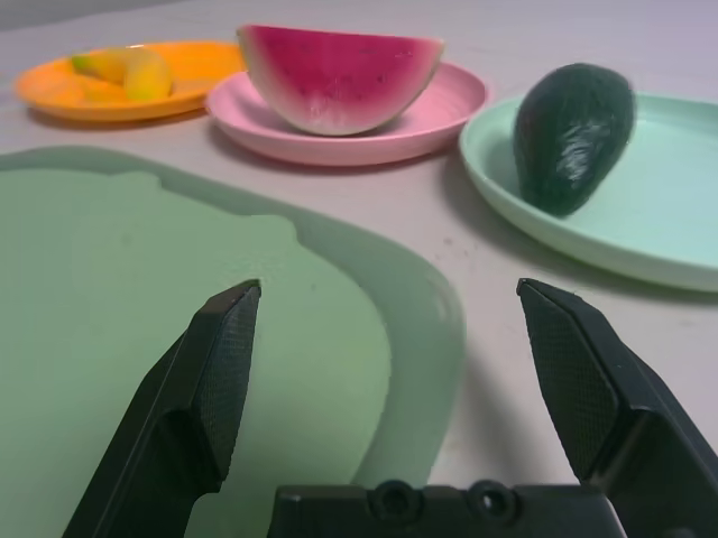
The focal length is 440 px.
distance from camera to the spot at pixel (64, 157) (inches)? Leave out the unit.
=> 11.5
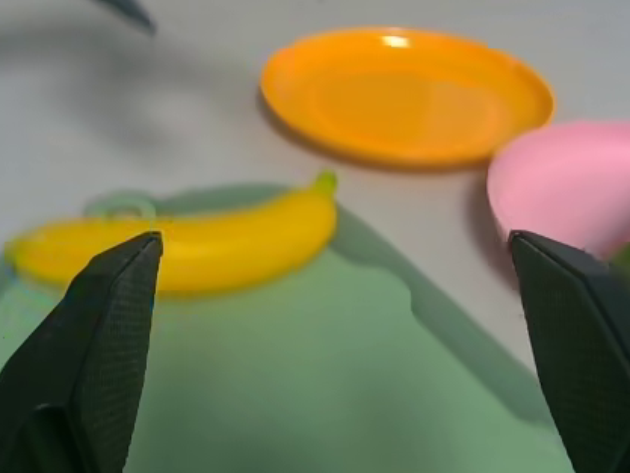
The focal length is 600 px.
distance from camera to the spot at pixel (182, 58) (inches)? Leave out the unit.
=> 18.2
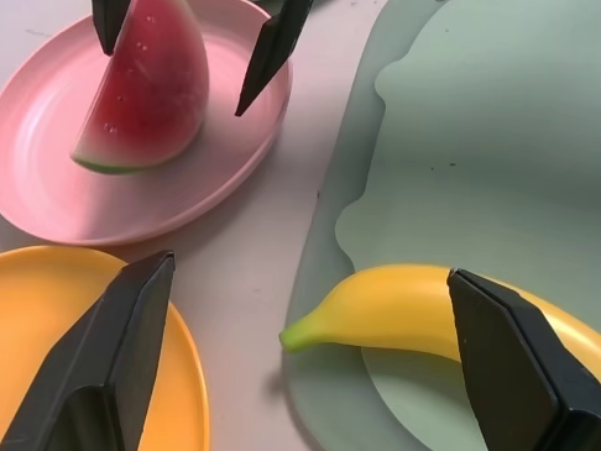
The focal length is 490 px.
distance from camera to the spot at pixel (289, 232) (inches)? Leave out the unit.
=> 10.1
